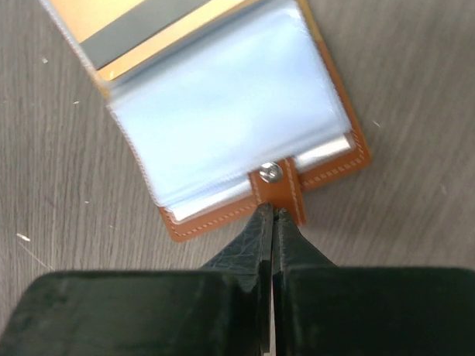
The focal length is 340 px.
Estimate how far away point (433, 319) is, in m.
0.032
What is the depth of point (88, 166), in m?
0.180
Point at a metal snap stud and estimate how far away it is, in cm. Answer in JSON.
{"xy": [270, 172], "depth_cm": 15.1}
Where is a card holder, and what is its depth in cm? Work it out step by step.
Location: (229, 106)
Opposite edges: (122, 129), (314, 22)
Size in the image = sqrt((314 - 122)^2 + (129 - 22)^2) = 220 px
Real size ≈ 9.6 cm
Depth = focal length * real size / size in the image = 340 * 9.6 / 220 = 14.8 cm
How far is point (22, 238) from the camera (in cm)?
20.3
